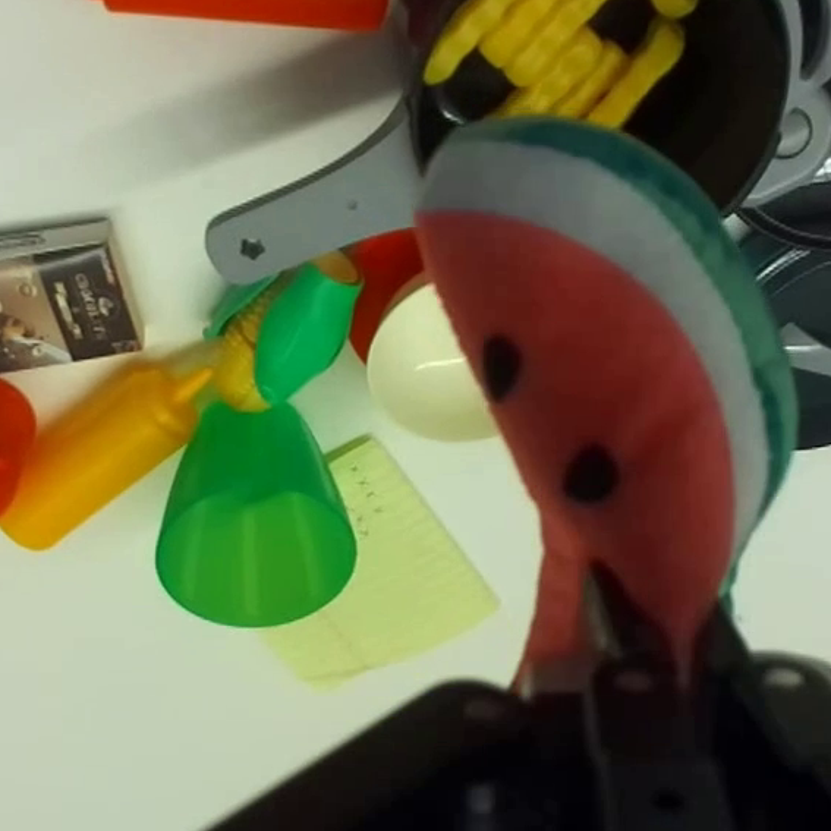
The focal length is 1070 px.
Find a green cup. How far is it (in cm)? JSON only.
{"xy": [257, 545], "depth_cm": 46.4}
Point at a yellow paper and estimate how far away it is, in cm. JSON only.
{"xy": [414, 601], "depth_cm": 55.5}
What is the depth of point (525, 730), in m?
0.120
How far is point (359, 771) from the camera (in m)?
0.109
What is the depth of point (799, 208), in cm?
41.2
